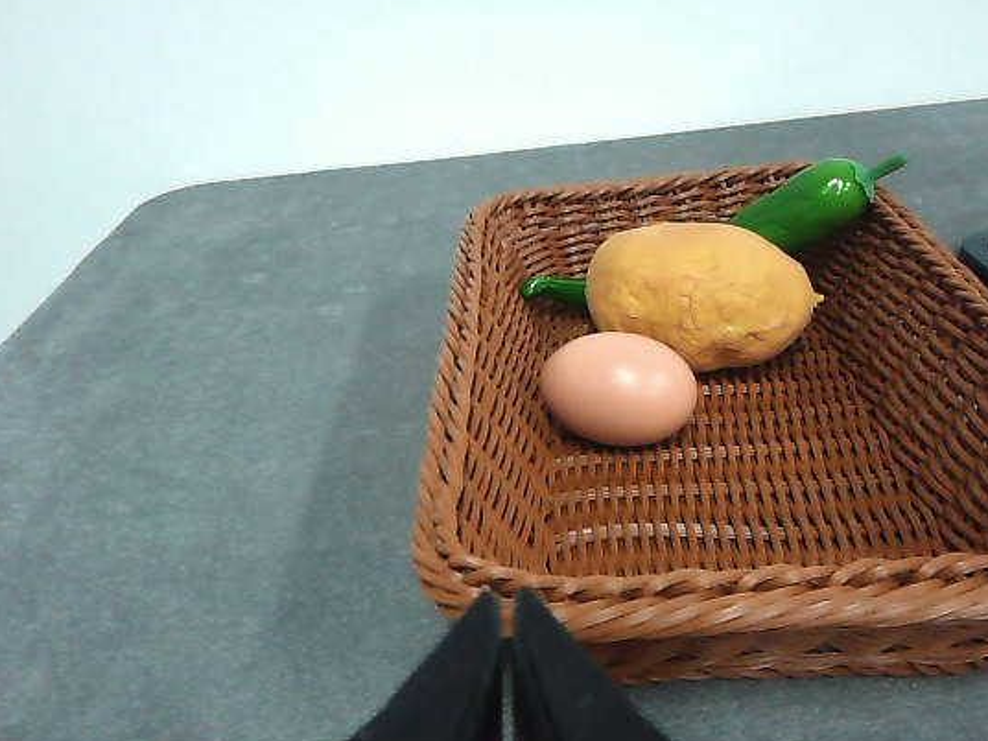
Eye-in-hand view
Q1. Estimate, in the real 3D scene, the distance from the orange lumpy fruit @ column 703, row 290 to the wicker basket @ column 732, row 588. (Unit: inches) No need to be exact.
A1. Best guess: 6 inches.

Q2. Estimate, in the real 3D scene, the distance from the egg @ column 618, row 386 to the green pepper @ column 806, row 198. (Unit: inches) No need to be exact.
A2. Best guess: 6 inches.

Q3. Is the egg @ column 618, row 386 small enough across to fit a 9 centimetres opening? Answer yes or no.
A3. yes

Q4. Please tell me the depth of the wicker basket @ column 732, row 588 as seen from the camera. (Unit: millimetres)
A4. 194 millimetres.

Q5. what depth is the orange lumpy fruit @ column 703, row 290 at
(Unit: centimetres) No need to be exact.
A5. Around 33 centimetres.

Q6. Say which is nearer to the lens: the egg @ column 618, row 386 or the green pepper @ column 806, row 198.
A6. The egg is the nearer one.

